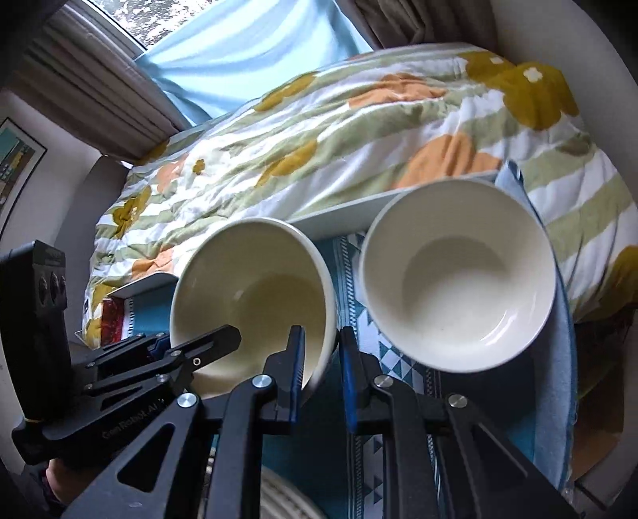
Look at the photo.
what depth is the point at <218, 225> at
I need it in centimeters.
61.6 centimeters

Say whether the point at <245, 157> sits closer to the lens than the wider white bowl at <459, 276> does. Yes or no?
no

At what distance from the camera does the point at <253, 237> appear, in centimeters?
15.6 centimeters

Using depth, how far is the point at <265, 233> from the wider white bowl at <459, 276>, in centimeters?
13.5 centimeters

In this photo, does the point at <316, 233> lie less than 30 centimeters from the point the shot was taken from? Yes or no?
yes

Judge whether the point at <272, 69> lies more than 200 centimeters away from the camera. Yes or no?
no

